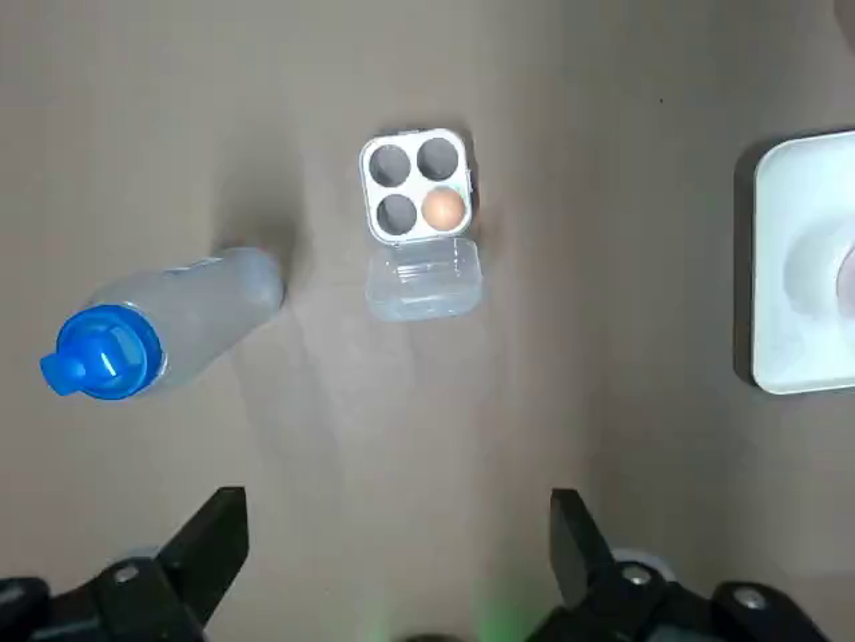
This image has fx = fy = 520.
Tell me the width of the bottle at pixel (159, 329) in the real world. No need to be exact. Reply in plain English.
The bottle at pixel (159, 329) measures 8 centimeters across.
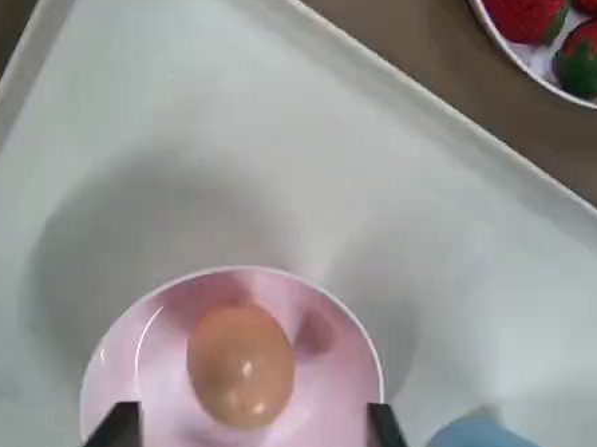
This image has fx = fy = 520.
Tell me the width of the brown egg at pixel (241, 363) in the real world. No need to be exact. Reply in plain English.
The brown egg at pixel (241, 363) measures 4 centimeters across.
